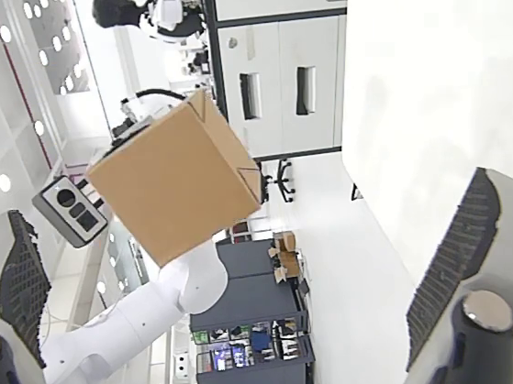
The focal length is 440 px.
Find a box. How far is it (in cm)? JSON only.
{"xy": [181, 181], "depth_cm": 27.6}
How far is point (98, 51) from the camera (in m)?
5.851
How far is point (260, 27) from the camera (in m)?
0.904
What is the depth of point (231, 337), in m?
4.170
